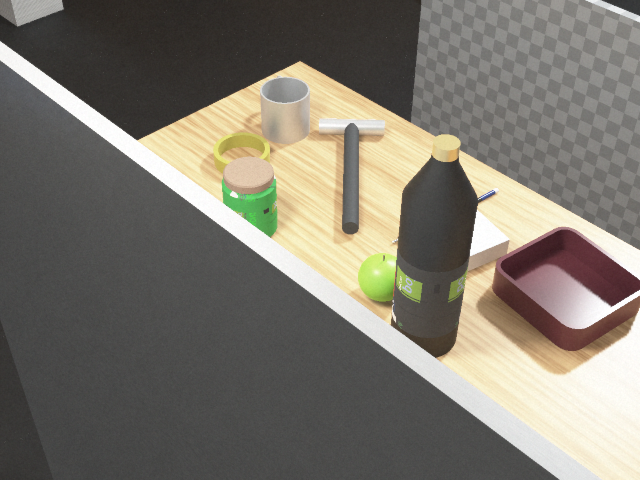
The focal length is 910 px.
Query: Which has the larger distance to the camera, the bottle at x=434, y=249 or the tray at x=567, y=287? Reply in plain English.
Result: It's the tray.
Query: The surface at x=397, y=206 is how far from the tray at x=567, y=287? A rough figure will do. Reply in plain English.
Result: ~1 ft
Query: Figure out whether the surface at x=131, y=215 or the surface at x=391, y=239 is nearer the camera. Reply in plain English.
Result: The surface at x=131, y=215 sits closer.
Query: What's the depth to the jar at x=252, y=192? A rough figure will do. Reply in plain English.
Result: About 4 ft.
